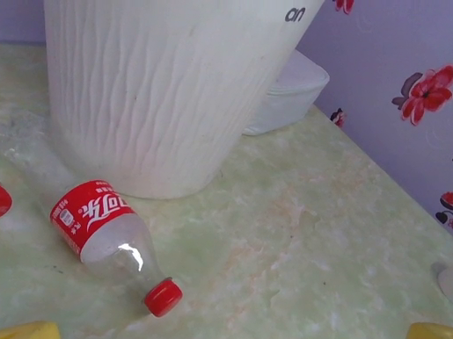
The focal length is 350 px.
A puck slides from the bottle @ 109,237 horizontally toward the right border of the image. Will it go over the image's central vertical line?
yes

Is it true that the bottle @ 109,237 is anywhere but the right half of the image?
yes

